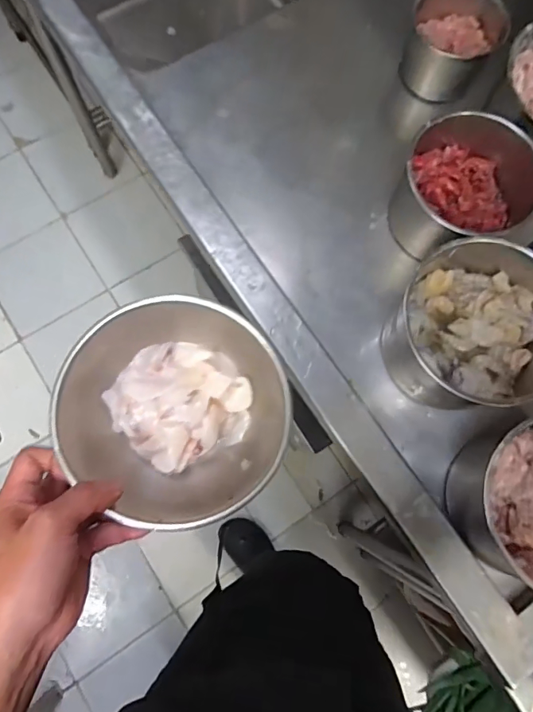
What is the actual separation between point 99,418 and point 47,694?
1214mm

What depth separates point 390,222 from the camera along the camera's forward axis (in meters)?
0.612

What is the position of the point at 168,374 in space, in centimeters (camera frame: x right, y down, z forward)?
(-8.3, 1.6, 38.4)

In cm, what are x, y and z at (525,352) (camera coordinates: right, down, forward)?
(29.3, -0.4, 52.2)

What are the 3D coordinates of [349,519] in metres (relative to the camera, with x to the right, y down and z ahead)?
(0.238, 0.469, 1.304)

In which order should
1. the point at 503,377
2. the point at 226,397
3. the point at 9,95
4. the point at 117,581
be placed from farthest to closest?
the point at 9,95 > the point at 117,581 > the point at 503,377 > the point at 226,397

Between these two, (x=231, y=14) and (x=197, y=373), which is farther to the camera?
(x=231, y=14)

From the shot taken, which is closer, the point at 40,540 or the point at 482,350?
the point at 40,540

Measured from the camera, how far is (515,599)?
487mm

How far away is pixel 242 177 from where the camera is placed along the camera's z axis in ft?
2.020

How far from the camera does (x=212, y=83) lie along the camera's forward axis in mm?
654

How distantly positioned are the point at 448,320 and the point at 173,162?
0.397m

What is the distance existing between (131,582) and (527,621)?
42.49 inches

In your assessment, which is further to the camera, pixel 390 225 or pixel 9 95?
pixel 9 95

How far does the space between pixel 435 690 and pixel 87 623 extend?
37.71 inches

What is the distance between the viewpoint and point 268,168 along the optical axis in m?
0.626

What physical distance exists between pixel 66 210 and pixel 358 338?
127.4cm

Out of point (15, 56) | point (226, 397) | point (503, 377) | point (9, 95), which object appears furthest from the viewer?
point (15, 56)

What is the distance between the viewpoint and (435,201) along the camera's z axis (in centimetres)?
55.5

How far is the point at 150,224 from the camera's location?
5.301 ft

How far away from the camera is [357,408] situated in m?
0.522

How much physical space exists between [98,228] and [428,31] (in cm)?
121.0

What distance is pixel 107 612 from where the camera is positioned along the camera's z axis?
1.239 m
